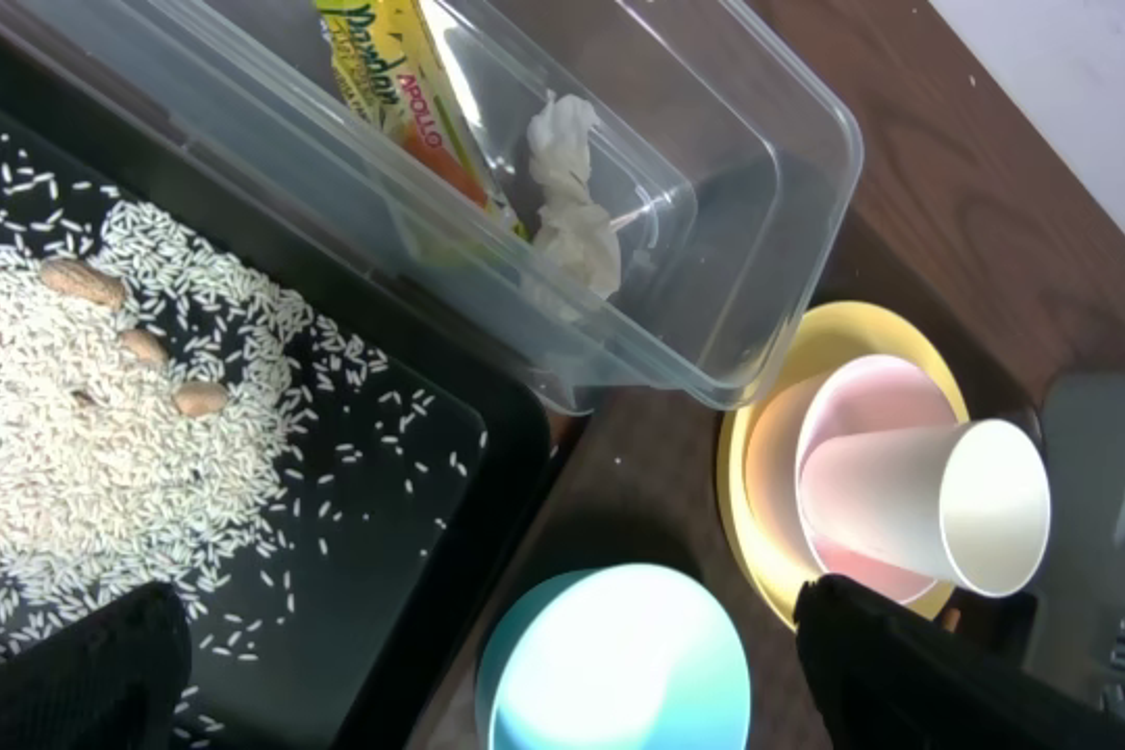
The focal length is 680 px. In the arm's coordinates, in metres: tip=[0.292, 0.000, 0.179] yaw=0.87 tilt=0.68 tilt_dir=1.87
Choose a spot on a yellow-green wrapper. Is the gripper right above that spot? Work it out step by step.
Yellow-green wrapper: pixel (390, 76)
Spot straight below the gripper: (294, 503)
Error right in the picture: about 0.027 m
Error up in the picture: about 0.171 m
Picture right, in the arm's axes = (cos(yaw), sin(yaw)) = (cos(0.87), sin(0.87)) = (0.645, 0.764)
Picture up, in the arm's axes = (-sin(yaw), cos(yaw)) = (-0.764, 0.645)
Move = error right * picture right + error up * picture up = 0.027 * (0.645, 0.764) + 0.171 * (-0.764, 0.645) = (-0.113, 0.131) m
New position = tip + move = (0.292, 0.000) + (-0.113, 0.131) = (0.179, 0.131) m
Distance to move = sqrt((-0.113)^2 + 0.131^2) = 0.173 m
Lined up (within 0.02 m)? 0.173 >= 0.02, so no
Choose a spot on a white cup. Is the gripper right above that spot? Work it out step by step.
White cup: pixel (984, 511)
Spot straight below the gripper: (294, 503)
Error right in the picture: about 0.293 m
Error up in the picture: about -0.004 m
Picture right, in the arm's axes = (cos(yaw), sin(yaw)) = (cos(0.87), sin(0.87)) = (0.645, 0.764)
Picture up, in the arm's axes = (-sin(yaw), cos(yaw)) = (-0.764, 0.645)
Move = error right * picture right + error up * picture up = 0.293 * (0.645, 0.764) + (-0.004) * (-0.764, 0.645) = (0.192, 0.221) m
New position = tip + move = (0.292, 0.000) + (0.192, 0.221) = (0.484, 0.221) m
Distance to move = sqrt(0.192^2 + 0.221^2) = 0.293 m
Lined up (within 0.02 m)? 0.293 >= 0.02, so no
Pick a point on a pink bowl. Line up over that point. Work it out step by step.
Pink bowl: pixel (876, 392)
Spot straight below the gripper: (294, 503)
Error right in the picture: about 0.276 m
Error up in the picture: about 0.053 m
Picture right, in the arm's axes = (cos(yaw), sin(yaw)) = (cos(0.87), sin(0.87)) = (0.645, 0.764)
Picture up, in the arm's axes = (-sin(yaw), cos(yaw)) = (-0.764, 0.645)
Move = error right * picture right + error up * picture up = 0.276 * (0.645, 0.764) + 0.053 * (-0.764, 0.645) = (0.138, 0.245) m
New position = tip + move = (0.292, 0.000) + (0.138, 0.245) = (0.430, 0.245) m
Distance to move = sqrt(0.138^2 + 0.245^2) = 0.281 m
Lined up already (within 0.02 m)? 0.281 >= 0.02, so no
